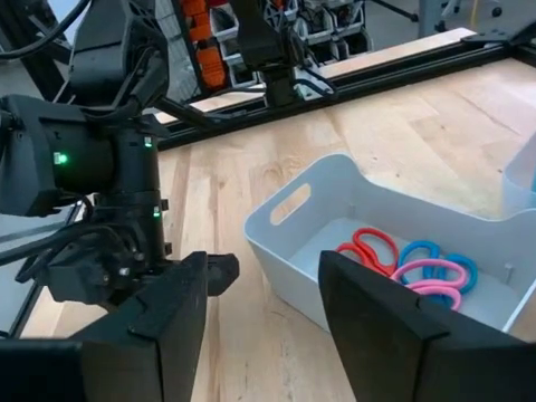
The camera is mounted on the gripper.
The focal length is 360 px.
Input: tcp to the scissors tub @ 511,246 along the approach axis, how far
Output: ~14.4 centimeters.
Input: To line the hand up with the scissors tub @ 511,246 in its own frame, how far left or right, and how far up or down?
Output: Right 20.1 centimeters; down 6.8 centimeters.
